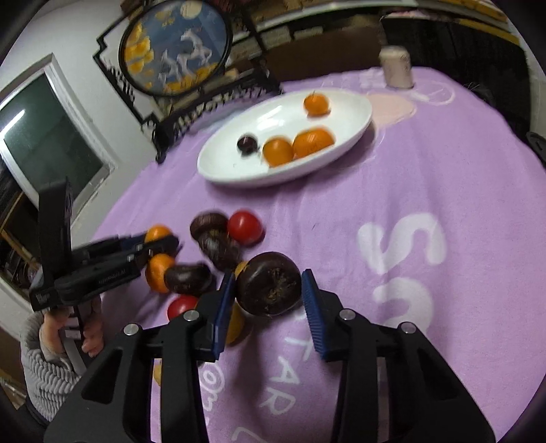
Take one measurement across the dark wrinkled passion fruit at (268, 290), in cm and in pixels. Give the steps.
True span ≈ 4.0 cm
Edge pixels: (268, 251), (268, 316)
Span in the image = 316 - 251 = 65 px
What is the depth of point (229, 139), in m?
0.34
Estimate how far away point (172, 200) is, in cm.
31.0
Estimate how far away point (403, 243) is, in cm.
12.5
